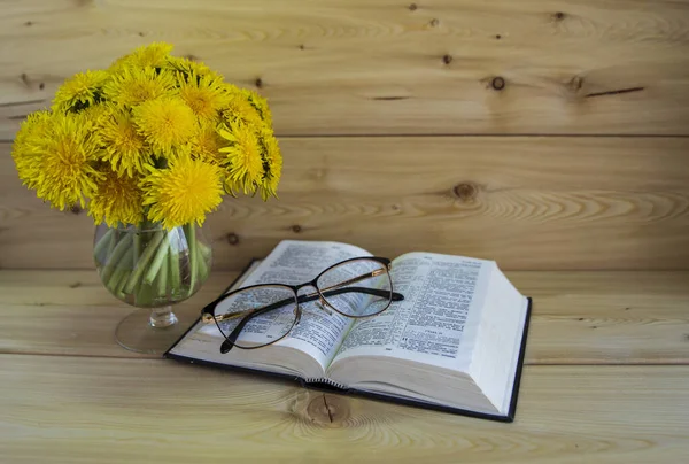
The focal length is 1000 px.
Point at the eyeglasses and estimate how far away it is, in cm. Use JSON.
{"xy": [286, 301], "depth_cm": 79.1}
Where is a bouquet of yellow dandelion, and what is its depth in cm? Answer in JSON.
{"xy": [148, 163], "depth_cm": 70.3}
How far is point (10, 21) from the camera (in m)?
0.885
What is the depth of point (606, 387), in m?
0.745
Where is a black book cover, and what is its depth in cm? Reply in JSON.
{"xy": [370, 394], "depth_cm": 73.6}
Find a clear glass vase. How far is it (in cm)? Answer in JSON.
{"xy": [152, 278], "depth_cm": 76.8}
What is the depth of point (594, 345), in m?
0.800
